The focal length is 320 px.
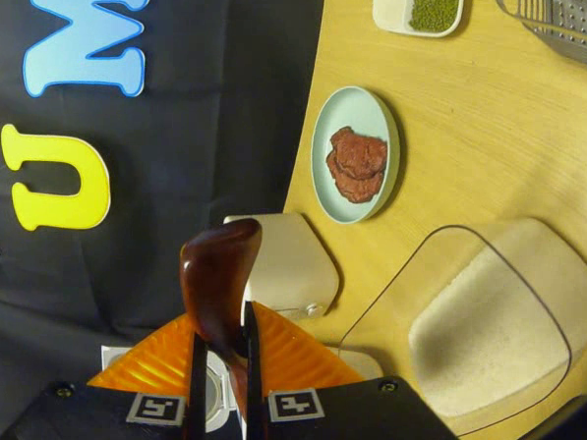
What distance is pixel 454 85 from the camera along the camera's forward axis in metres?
0.268

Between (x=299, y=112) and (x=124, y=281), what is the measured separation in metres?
0.779

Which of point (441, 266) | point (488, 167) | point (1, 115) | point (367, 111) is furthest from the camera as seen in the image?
point (1, 115)

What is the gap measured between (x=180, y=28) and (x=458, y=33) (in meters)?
0.557

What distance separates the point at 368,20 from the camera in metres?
0.370

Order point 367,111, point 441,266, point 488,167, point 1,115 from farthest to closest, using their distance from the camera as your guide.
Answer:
point 1,115 > point 367,111 > point 441,266 > point 488,167

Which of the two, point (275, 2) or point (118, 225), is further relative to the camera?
point (118, 225)

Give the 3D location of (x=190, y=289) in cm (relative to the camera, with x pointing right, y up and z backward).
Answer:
(-3.0, -2.4, -8.9)

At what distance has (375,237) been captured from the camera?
17.14 inches

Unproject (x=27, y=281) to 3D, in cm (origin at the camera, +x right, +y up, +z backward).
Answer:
(-93.3, -31.0, -83.3)

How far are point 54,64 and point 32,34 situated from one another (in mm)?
114

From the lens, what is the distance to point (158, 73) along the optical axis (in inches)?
22.45

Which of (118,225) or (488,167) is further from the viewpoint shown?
(118,225)

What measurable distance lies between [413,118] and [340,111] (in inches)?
5.78

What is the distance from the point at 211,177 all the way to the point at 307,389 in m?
0.735

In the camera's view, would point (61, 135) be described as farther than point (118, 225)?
No

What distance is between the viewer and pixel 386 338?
386 millimetres

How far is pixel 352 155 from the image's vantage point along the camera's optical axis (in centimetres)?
42.1

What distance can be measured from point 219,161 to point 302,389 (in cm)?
72.0

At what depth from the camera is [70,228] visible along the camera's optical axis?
74.5cm

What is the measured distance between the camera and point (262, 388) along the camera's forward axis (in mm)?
81

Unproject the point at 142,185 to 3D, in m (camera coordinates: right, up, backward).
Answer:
(-0.379, 0.093, -0.727)

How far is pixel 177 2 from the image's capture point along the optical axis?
47.6cm
